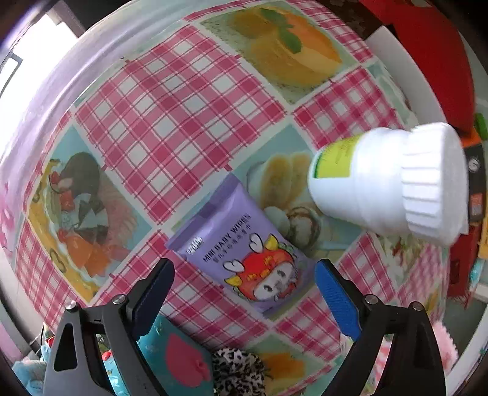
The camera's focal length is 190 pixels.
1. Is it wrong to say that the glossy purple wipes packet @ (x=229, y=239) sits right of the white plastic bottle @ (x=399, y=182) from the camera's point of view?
yes
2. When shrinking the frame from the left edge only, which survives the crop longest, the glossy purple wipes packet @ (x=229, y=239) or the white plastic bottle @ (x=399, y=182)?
the white plastic bottle
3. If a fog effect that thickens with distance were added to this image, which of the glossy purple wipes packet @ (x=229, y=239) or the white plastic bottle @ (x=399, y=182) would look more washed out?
the glossy purple wipes packet
